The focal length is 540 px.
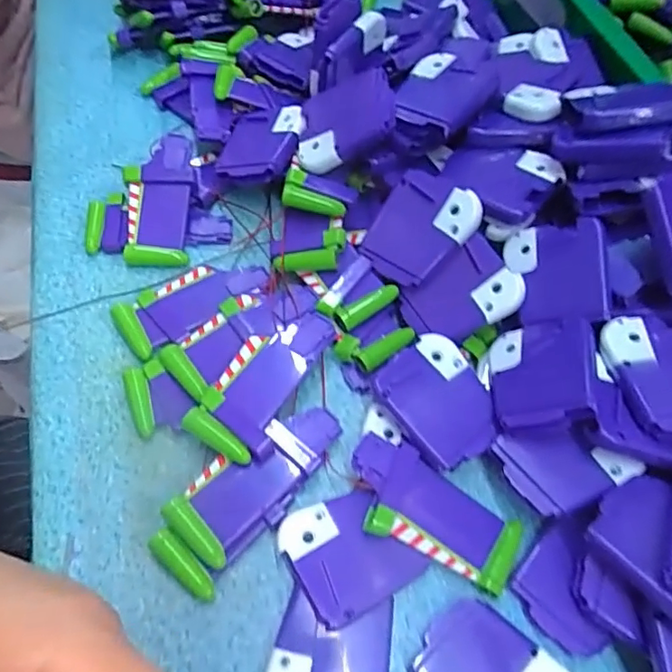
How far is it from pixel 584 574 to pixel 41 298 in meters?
0.33

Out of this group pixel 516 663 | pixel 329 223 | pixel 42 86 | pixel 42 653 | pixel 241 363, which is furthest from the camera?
pixel 42 86

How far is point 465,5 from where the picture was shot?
421 mm

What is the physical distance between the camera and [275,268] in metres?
0.32

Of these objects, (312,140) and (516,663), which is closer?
(516,663)

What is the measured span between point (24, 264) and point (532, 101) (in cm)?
77.8

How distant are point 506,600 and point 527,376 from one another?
0.348ft

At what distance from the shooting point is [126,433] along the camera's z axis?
0.28 metres

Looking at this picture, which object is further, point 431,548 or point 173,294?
point 173,294

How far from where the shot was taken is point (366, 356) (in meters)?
0.29

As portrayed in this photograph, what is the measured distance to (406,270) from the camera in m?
0.30

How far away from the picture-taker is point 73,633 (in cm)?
14.0

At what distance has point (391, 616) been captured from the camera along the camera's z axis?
24.5 cm

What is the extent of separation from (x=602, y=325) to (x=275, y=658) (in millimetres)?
218

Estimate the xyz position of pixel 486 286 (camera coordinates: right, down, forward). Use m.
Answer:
(0.081, -0.027, 0.290)

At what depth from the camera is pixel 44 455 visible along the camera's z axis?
275 millimetres

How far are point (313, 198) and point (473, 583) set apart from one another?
0.727ft

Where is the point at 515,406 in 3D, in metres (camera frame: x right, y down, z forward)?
(0.086, 0.034, 0.257)

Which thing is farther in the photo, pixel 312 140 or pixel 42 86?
pixel 42 86

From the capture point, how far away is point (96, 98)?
41.7cm

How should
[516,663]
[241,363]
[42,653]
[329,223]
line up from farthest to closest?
[329,223] → [241,363] → [516,663] → [42,653]

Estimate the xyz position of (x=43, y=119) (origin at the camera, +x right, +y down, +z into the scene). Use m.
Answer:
(-0.216, -0.160, 0.395)

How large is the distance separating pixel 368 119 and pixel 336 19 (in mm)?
89
